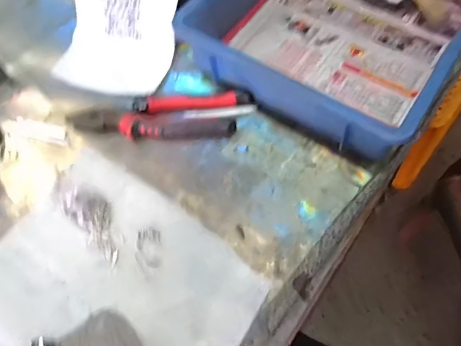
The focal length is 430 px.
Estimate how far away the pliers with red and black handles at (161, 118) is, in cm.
50.6
